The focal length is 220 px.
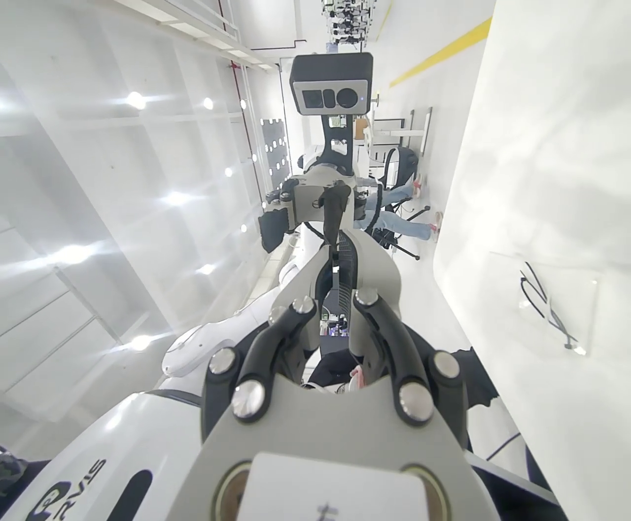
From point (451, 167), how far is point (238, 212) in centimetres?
507.3

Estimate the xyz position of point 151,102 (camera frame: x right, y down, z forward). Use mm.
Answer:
(-3264, -2506, 3907)

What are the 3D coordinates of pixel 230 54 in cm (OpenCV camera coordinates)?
(-263.0, -477.9, 554.7)

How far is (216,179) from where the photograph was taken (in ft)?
16.40

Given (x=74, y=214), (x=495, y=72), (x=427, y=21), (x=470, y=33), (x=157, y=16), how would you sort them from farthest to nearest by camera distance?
1. (x=157, y=16)
2. (x=74, y=214)
3. (x=427, y=21)
4. (x=470, y=33)
5. (x=495, y=72)

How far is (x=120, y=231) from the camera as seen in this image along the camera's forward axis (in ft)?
10.95

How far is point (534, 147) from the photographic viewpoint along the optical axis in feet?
0.87

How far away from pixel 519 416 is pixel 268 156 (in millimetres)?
7241

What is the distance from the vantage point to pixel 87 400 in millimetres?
3051

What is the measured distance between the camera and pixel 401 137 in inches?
134.74

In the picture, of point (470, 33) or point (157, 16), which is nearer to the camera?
point (470, 33)

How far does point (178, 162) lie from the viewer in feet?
13.75

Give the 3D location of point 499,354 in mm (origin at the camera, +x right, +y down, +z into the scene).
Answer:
(238, 160, 317)

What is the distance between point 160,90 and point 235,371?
230.54 inches

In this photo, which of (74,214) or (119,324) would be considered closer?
(74,214)

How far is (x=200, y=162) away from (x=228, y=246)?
76.65 inches

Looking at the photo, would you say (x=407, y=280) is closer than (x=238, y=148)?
Yes

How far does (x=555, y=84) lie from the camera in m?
0.24

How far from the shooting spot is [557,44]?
240 mm

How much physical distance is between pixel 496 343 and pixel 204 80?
261.01 inches

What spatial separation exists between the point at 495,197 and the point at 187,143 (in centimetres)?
549.7

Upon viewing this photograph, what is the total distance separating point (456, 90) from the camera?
72.70 inches

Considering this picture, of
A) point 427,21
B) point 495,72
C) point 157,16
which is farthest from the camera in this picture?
point 157,16
